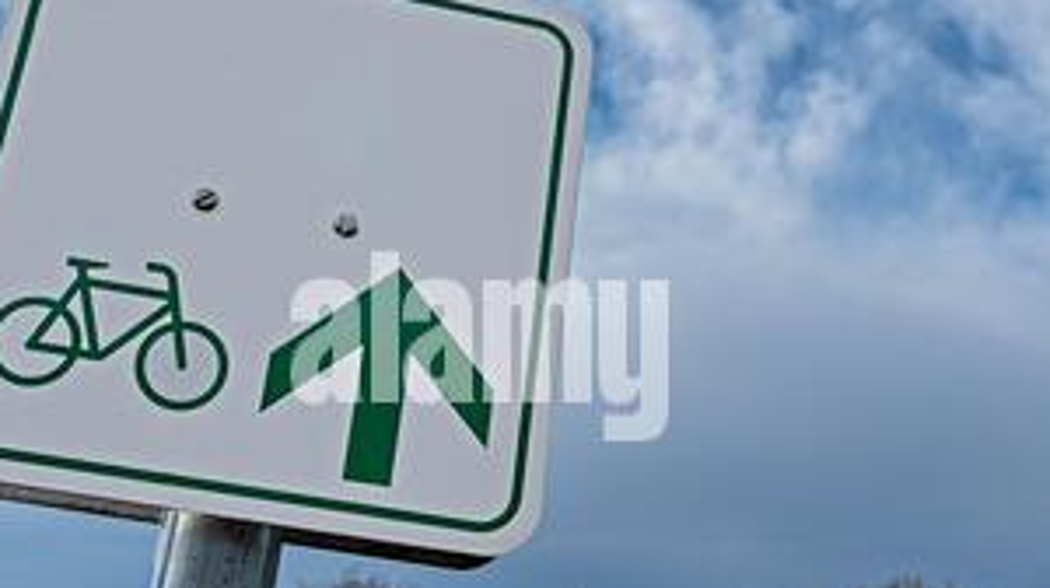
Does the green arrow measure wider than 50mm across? Yes
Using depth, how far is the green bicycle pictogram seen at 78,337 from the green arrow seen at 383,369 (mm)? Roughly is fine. Around 147mm, point to point.
